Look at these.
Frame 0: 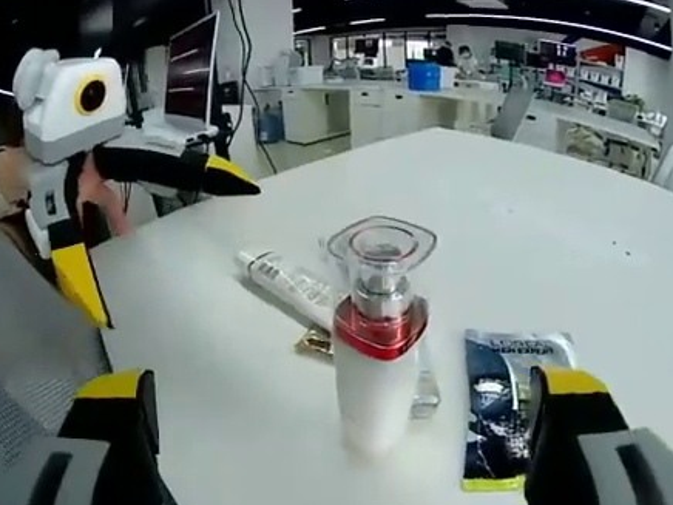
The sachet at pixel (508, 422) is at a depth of 19.7 cm.
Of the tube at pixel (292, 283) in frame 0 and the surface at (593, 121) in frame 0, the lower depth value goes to the tube at pixel (292, 283) in frame 0.
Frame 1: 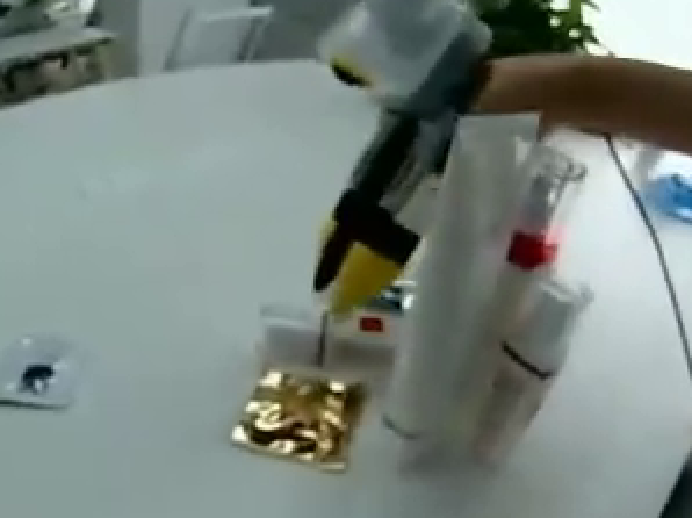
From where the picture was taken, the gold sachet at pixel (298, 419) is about 26.6 cm away.
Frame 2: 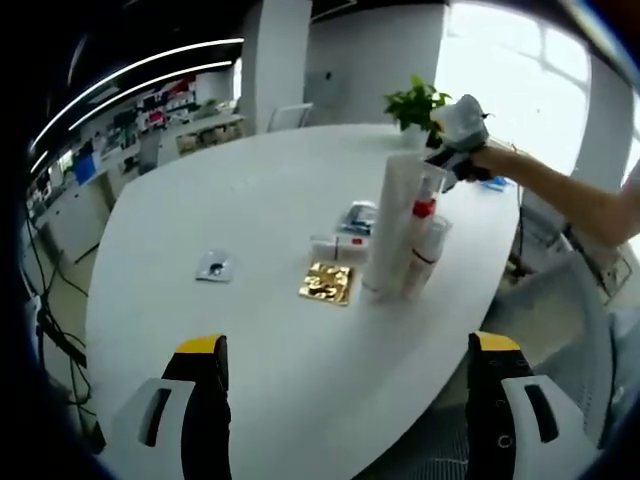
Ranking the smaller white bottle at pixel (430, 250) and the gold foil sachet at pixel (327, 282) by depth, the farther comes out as the gold foil sachet.
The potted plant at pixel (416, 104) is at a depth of 79.0 cm.
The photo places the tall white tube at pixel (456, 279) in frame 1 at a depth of 17.9 cm.
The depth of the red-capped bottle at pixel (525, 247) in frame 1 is 21.2 cm.
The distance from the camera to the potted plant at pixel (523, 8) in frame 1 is 90.4 cm.
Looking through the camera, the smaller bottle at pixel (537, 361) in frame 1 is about 20.8 cm away.
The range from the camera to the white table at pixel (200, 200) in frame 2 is 42.4 cm.
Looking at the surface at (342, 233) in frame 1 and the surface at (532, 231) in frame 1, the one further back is the surface at (342, 233) in frame 1.
